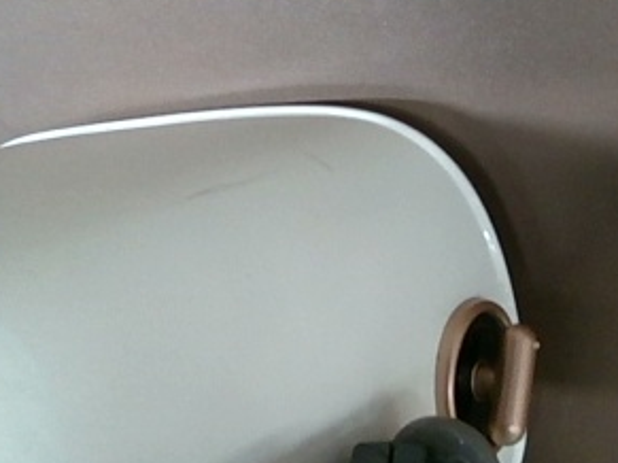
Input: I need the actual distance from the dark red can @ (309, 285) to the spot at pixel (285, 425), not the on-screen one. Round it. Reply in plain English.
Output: I can't answer that: there isn't a dark red can in the photo.
Input: distance camera the copper-coloured knob
Round it. Reply in plain English.
Output: Maybe 0.20 m.
